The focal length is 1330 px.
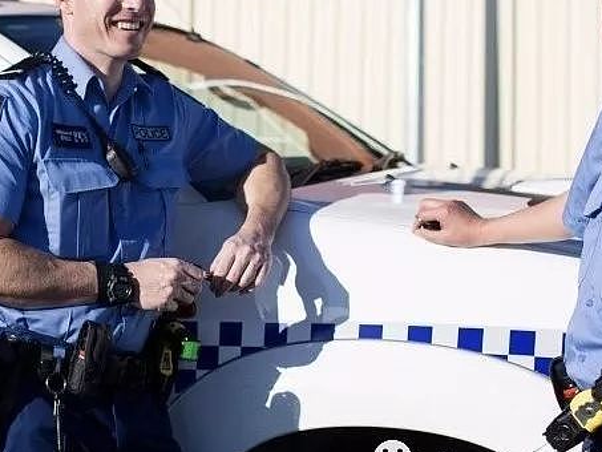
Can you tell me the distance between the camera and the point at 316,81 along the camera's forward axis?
949 cm

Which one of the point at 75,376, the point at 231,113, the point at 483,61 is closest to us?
the point at 75,376

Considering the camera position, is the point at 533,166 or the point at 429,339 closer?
the point at 429,339

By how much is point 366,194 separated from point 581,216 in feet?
2.66

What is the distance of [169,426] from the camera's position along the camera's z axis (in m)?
2.74

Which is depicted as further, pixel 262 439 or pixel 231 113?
pixel 231 113

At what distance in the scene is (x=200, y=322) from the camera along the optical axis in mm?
2859

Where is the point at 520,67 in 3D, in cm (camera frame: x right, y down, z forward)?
(149, -108, 899)

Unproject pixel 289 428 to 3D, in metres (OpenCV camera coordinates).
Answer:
(-0.02, 0.42, 2.78)

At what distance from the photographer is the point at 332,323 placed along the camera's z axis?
277 cm

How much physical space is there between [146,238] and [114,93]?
12.7 inches

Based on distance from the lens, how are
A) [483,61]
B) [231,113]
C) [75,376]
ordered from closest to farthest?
[75,376], [231,113], [483,61]

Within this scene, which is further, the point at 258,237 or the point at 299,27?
the point at 299,27

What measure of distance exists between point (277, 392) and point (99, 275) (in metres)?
0.49

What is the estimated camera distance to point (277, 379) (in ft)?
9.17

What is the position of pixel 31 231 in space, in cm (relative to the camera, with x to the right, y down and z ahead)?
(-52, 1, 260)

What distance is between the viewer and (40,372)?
102 inches

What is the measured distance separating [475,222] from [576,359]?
0.54m

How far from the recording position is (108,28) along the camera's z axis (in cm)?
272

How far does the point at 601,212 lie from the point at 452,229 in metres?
0.50

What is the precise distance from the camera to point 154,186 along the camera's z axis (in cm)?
274

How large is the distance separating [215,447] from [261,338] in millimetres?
259

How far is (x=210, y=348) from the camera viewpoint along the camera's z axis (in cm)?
285
